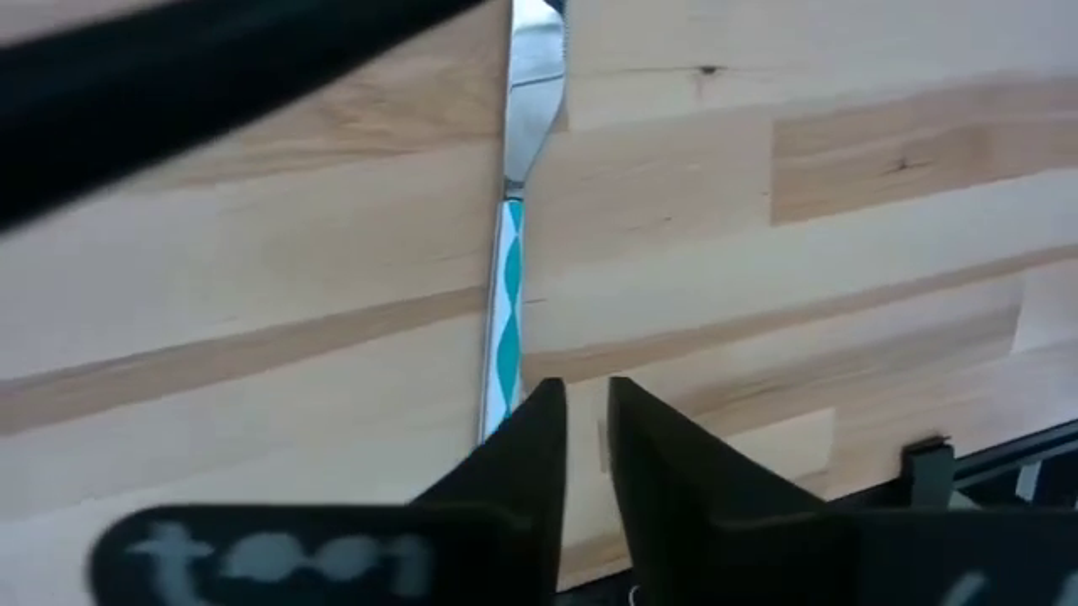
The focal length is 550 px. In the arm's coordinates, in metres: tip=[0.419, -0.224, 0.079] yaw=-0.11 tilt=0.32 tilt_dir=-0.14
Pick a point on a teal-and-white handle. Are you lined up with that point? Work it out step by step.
Teal-and-white handle: pixel (504, 288)
Spot straight below the gripper: (501, 291)
Error right in the image ≈ 0.001 m
Error up in the image ≈ 0.001 m
Image right, in the arm's axes = (cos(yaw), sin(yaw)) = (cos(-0.11), sin(-0.11)) = (0.994, -0.110)
Image up, in the arm's axes = (-sin(yaw), cos(yaw)) = (0.110, 0.994)
Move = error right * image right + error up * image up = 0.001 * (0.994, -0.110) + 0.001 * (0.110, 0.994) = (0.001, 0.001) m
New position = tip + move = (0.419, -0.224) + (0.001, 0.001) = (0.420, -0.223) m
Length of the move = sqrt(0.001^2 + 0.001^2) = 0.001 m
Lined up (within 0.02 m)? 0.001 < 0.02, so yes
